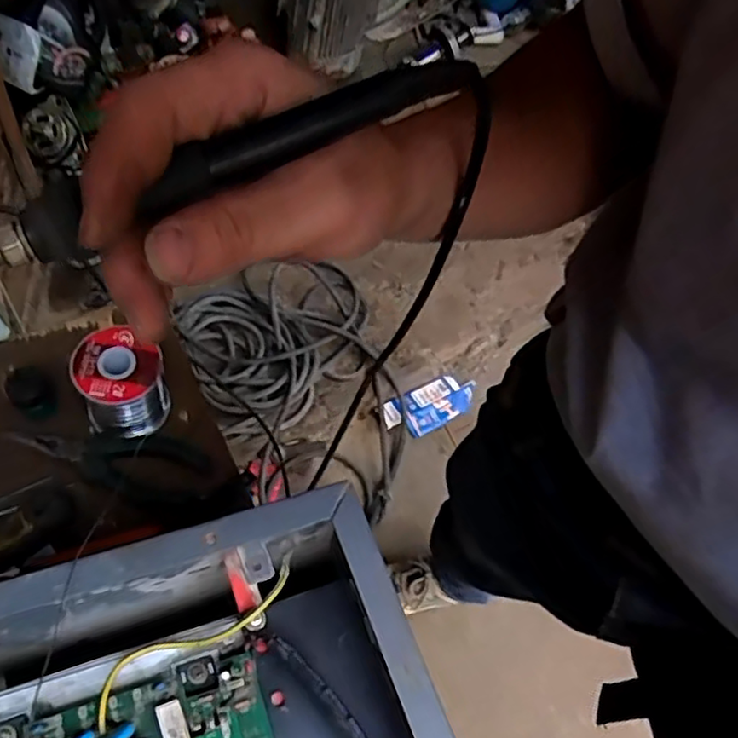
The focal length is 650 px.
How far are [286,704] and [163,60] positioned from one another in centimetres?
111.6

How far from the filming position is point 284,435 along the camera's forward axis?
1.216 metres

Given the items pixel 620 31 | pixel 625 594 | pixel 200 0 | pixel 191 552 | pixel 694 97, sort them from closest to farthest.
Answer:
pixel 191 552 → pixel 694 97 → pixel 620 31 → pixel 625 594 → pixel 200 0

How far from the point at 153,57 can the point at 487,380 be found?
860mm

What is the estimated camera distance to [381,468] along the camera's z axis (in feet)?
4.174

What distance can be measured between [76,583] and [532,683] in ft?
3.525

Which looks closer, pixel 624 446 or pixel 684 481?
pixel 684 481

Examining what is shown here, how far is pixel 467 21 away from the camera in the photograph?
4.740 feet

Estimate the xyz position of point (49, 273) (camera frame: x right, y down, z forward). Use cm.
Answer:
(-58.9, -17.4, 112.1)

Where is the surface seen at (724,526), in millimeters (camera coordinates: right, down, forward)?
(148, 69, 299)

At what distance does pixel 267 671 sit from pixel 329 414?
3.242 feet

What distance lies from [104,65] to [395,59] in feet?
2.048

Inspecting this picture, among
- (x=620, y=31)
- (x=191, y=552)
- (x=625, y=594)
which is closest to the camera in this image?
(x=191, y=552)

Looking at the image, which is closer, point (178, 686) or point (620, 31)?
point (178, 686)

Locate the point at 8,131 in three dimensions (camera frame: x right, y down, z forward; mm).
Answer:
(-541, -351, 918)

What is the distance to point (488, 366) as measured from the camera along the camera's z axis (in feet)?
4.527

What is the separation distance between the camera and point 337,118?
0.679 ft

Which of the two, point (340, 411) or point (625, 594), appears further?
point (340, 411)

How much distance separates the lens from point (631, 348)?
14.62 inches

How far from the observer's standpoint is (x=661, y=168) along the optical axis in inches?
11.82

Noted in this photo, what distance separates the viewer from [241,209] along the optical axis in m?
0.194

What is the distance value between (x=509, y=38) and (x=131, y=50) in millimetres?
811

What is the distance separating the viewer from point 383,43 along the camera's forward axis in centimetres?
138.4
